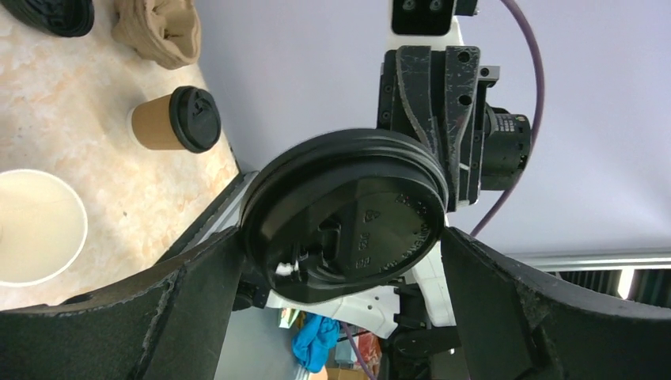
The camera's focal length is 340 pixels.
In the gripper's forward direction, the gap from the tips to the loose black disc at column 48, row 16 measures 286 millimeters.
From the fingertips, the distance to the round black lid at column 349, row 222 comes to 24 millimeters.
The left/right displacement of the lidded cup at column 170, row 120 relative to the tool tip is 214 millimeters to the left.
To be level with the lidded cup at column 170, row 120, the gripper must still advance 258 millimeters.
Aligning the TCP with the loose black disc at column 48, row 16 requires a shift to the left.
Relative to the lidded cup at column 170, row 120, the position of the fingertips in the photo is lower.
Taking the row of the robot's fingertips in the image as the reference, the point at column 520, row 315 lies below it.
